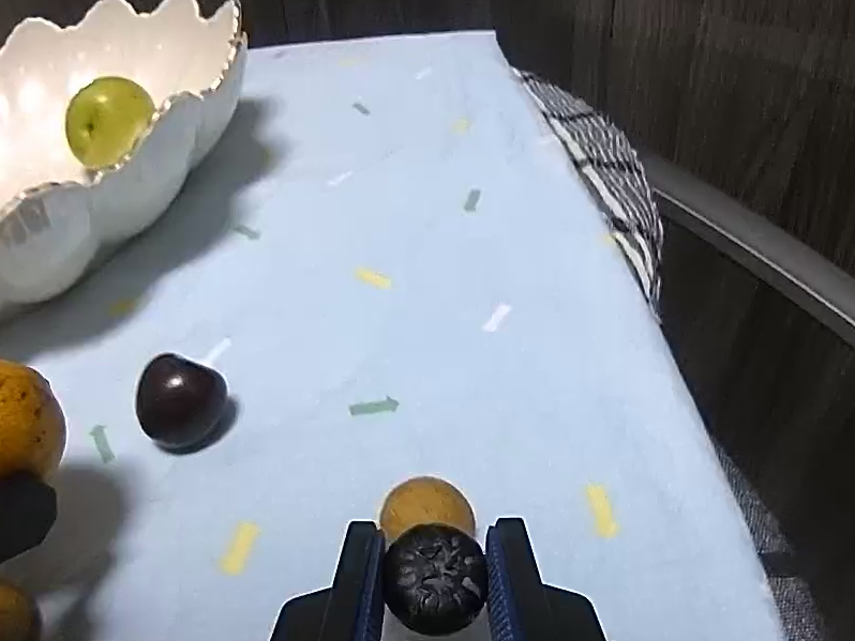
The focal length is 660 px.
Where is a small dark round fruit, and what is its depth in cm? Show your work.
Location: (432, 568)
Edges: (435, 523), (435, 635)
Apparent size = 635 - 523 = 112 px
Real size ≈ 1.9 cm
Distance = focal length * real size / apparent size = 660 * 1.9 / 112 = 11.2 cm
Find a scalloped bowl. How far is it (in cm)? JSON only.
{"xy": [33, 220], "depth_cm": 18.0}
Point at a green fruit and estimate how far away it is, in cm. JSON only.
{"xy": [110, 110], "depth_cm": 26.8}
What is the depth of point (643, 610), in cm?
14.6
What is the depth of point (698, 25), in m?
0.305
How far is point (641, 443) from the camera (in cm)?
17.8
